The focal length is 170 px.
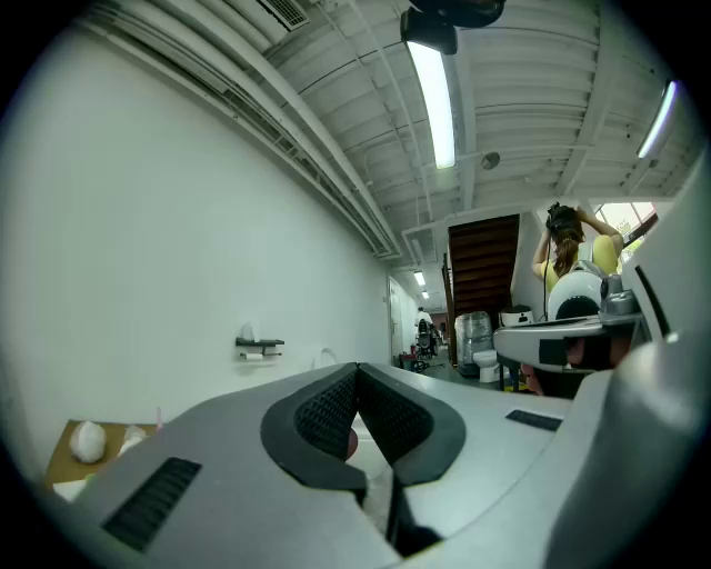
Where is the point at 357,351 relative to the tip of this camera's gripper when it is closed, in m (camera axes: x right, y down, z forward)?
(0.014, 0.854, 2.031)

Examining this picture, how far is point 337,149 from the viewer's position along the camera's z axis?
123.8 centimetres

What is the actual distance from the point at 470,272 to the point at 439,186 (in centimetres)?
212.4

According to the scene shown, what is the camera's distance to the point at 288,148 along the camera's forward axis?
132.0 centimetres

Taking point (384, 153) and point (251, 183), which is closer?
point (251, 183)

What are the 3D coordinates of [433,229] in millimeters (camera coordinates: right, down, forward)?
(1359, -942, 2688)

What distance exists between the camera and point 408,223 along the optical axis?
289.7 centimetres

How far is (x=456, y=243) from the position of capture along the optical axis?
2.835 m

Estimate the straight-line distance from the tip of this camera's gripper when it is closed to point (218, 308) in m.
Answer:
1.039

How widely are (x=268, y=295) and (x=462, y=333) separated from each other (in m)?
3.332

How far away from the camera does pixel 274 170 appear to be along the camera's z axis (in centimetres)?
127.8

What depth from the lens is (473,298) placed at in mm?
3577

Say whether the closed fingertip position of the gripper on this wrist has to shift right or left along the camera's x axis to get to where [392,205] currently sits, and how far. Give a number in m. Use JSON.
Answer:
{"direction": "right", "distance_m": 0.571}

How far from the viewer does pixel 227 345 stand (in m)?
0.798

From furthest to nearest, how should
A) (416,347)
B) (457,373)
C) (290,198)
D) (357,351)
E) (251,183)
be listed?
1. (416,347)
2. (457,373)
3. (357,351)
4. (290,198)
5. (251,183)

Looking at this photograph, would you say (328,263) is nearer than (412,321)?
Yes

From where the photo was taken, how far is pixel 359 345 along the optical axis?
2225mm

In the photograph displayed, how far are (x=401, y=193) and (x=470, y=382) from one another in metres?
3.283

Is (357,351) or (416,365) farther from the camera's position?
(416,365)

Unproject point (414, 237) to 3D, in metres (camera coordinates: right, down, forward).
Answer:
(1.206, -0.944, 3.240)

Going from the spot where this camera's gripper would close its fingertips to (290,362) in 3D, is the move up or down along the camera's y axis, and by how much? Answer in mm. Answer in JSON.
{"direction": "down", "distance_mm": 555}

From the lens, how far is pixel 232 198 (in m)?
0.924

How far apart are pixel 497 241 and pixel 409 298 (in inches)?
140.26

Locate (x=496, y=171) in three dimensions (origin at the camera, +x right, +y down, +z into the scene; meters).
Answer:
(1.894, -1.513, 1.616)

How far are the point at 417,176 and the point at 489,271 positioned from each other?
8.744 ft

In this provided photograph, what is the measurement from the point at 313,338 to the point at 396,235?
8.576 ft

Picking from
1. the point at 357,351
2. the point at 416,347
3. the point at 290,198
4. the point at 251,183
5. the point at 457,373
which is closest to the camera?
the point at 251,183
